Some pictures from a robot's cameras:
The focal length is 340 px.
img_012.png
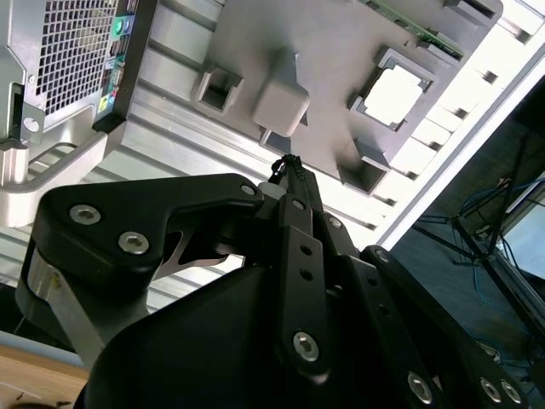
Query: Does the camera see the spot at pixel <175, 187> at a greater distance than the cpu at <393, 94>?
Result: nope
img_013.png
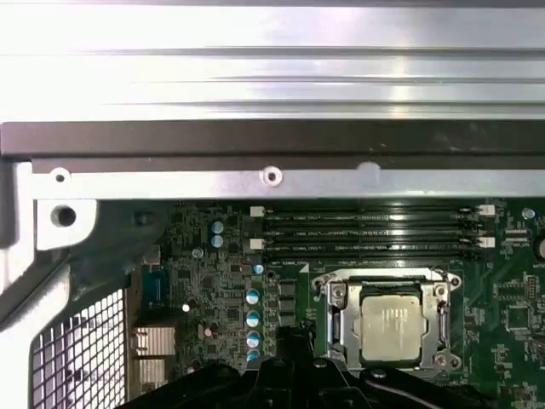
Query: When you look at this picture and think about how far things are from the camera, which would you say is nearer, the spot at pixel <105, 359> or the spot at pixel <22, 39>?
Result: The spot at pixel <105, 359>, by the look of it.
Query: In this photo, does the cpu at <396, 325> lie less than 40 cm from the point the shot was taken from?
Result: yep
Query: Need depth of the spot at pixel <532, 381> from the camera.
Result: I'd estimate 23.4 cm.
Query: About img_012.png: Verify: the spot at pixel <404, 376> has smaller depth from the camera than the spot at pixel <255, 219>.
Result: yep
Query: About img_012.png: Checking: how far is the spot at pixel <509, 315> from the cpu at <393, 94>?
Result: Just about 185.8 cm.
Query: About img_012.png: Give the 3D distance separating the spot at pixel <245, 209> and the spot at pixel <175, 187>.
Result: I'd say 2.3 cm.
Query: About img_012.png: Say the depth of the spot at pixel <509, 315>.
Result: Roughly 167.0 cm.
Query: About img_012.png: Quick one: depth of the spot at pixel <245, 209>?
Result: The spot at pixel <245, 209> sits about 11.1 cm away.
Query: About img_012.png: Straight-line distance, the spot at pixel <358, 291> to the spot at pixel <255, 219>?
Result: Approximately 4.1 cm.
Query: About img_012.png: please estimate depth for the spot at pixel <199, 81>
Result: About 33.3 cm from the camera.
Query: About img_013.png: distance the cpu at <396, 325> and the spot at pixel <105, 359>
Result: About 17.7 cm, straight-line.
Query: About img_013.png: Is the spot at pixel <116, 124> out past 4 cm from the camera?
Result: yep
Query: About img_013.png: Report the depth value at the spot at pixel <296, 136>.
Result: Close to 7.9 cm.
